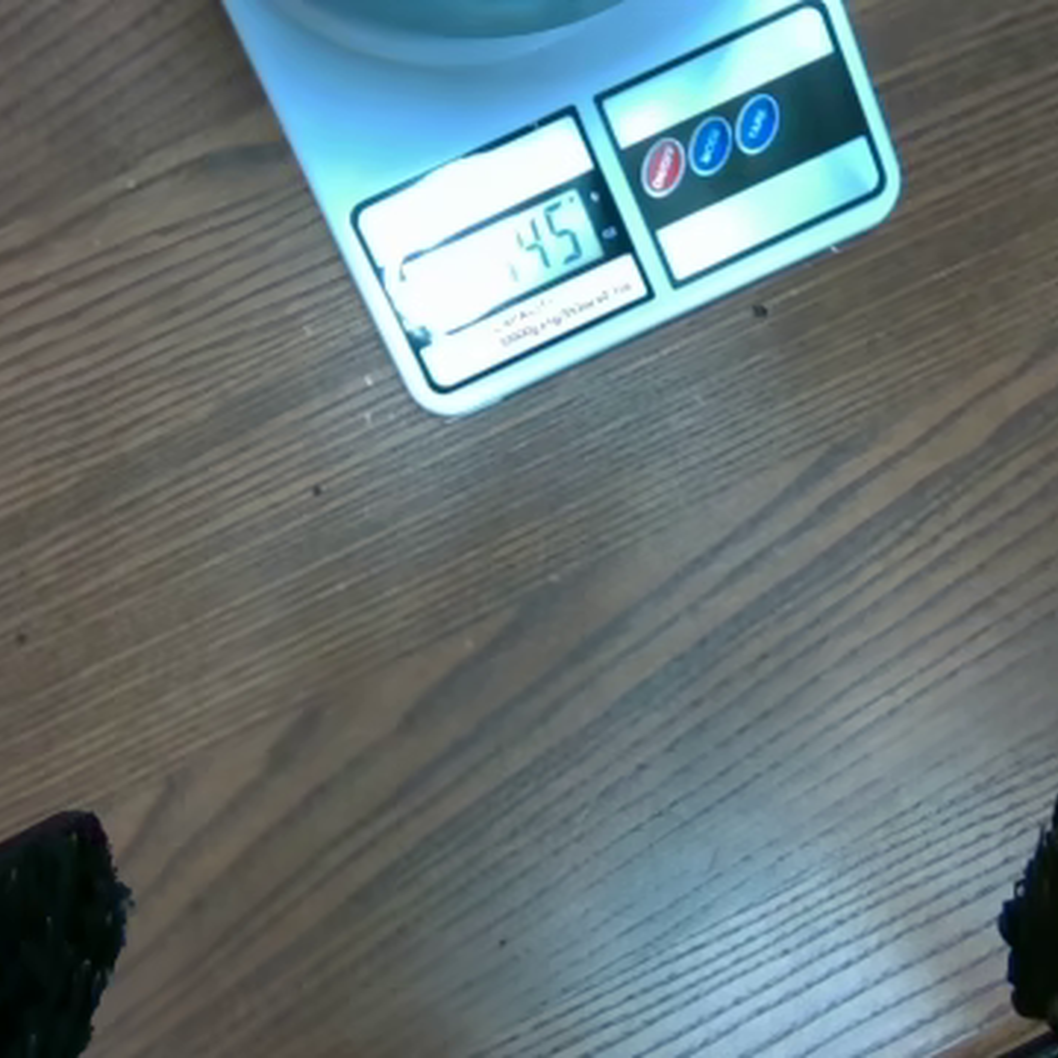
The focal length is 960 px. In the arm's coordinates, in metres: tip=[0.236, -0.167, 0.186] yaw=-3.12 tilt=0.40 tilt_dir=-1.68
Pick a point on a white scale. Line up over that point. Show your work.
White scale: pixel (568, 186)
Where the gripper would land: (549, 604)
Error right in the picture ~ 0.005 m
Error up in the picture ~ 0.118 m
Picture right, in the arm's axes = (cos(yaw), sin(yaw)) = (cos(-3.12), sin(-3.12)) = (-1.000, -0.022)
Picture up, in the arm's axes = (-sin(yaw), cos(yaw)) = (0.022, -1.000)
Move = error right * picture right + error up * picture up = 0.005 * (-1.000, -0.022) + 0.118 * (0.022, -1.000) = (-0.002, -0.118) m
Target = tip + move = (0.236, -0.167) + (-0.002, -0.118) = (0.234, -0.285) m
Distance to move = sqrt((-0.002)**2 + (-0.118)**2) = 0.118 m
Lined up already (within 0.02 m)? 0.118 >= 0.02, so no
